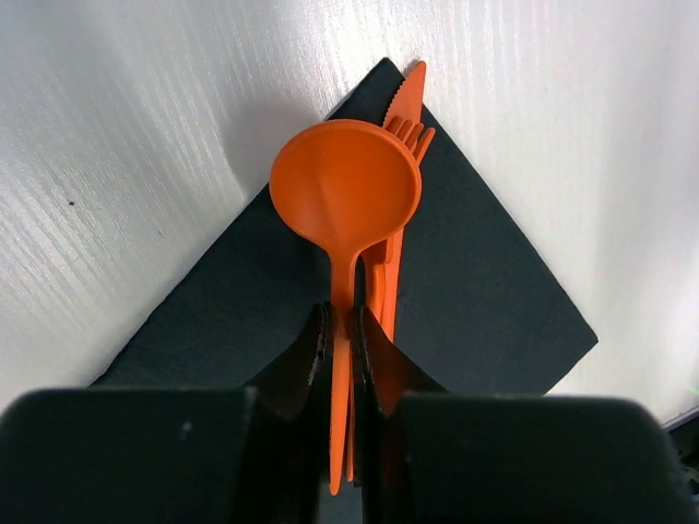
1. Say which is more distant from the camera: the point at (86, 162) or the point at (490, 81).
(a) the point at (490, 81)
(b) the point at (86, 162)
(a) the point at (490, 81)
2. Quick one: depth of the point at (468, 273)?
(a) 18.2 cm
(b) 39.1 cm
(a) 18.2 cm
3. Compute the depth of the point at (652, 286) in camera coordinates.
(a) 23.2 cm
(b) 11.9 cm
(a) 23.2 cm
4. What's the camera's distance to the point at (426, 132)?
(a) 8.5 cm
(b) 24.6 cm
(c) 5.0 cm
(d) 14.5 cm
(d) 14.5 cm
5. Report the depth difference of the point at (613, 188) with respect to the point at (184, 56).
(a) 11.2 cm
(b) 7.4 cm
(b) 7.4 cm
6. Straight-line distance, the point at (652, 286) to the point at (426, 132)?
(a) 17.4 cm
(b) 68.0 cm
(c) 34.4 cm
(a) 17.4 cm
